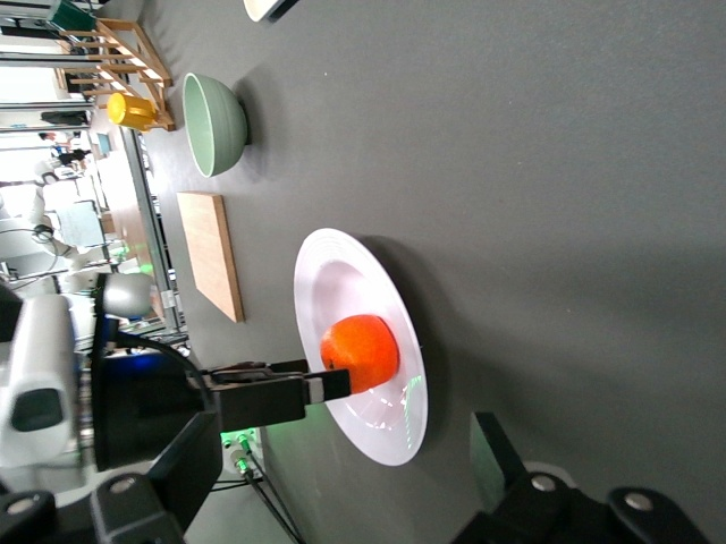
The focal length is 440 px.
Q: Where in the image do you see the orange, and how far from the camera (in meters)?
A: (361,353), 0.356 metres
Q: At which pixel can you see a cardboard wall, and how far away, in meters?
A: cardboard wall not found
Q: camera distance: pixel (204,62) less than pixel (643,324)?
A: no
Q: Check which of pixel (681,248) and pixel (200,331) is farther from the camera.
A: pixel (200,331)
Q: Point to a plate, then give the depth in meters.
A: (380,435), 0.397 metres
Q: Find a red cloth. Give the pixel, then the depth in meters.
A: can't see any red cloth
